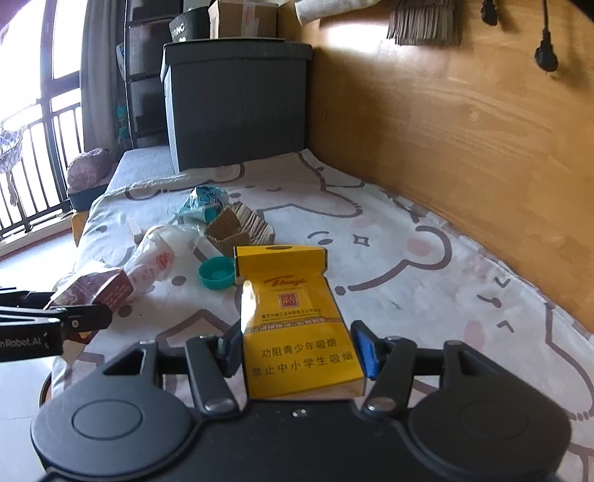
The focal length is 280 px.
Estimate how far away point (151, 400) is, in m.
0.052
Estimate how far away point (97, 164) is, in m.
1.139
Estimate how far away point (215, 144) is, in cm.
60.6
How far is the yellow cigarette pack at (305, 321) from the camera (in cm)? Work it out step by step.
Physical size ≈ 4.5 cm
Edges: (241, 328), (341, 318)
Size in the image = √((341 - 241)² + (328 - 318)²) = 100 px
Depth = focal length × physical size / size in the image = 280 × 4.5 / 100 = 12.6 cm
